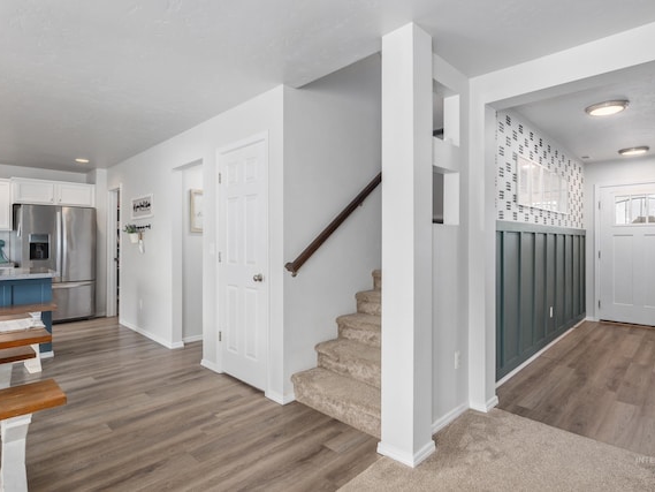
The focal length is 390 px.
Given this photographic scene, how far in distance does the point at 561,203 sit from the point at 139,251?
5422 millimetres

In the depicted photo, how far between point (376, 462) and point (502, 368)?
5.41 feet

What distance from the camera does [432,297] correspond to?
231 centimetres

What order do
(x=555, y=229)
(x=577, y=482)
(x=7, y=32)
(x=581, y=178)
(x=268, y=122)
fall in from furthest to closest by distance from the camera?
(x=581, y=178) > (x=555, y=229) > (x=268, y=122) > (x=7, y=32) > (x=577, y=482)

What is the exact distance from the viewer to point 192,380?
3.42 meters

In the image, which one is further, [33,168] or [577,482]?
[33,168]

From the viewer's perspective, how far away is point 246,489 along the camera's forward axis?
6.30 feet

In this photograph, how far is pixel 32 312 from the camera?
151 inches

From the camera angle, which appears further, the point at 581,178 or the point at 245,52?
the point at 581,178

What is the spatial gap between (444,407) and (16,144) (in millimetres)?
5508

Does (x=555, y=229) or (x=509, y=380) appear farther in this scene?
(x=555, y=229)

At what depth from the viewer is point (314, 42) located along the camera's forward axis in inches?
89.9

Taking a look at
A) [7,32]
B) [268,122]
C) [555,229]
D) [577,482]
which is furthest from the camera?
[555,229]

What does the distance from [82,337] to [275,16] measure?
471 centimetres

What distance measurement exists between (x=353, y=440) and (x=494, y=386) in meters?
1.18

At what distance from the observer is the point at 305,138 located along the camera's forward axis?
303 centimetres

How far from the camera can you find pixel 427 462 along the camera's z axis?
2088 mm

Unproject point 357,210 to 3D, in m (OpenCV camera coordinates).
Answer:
(0.27, -0.32, 3.42)

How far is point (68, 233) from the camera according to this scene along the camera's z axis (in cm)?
588

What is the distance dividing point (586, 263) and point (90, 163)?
297 inches

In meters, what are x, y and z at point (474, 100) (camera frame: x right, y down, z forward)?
(1.05, -1.03, 2.71)

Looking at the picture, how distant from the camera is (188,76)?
281 cm

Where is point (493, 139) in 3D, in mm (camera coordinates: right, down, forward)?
(1201, -765, 2763)
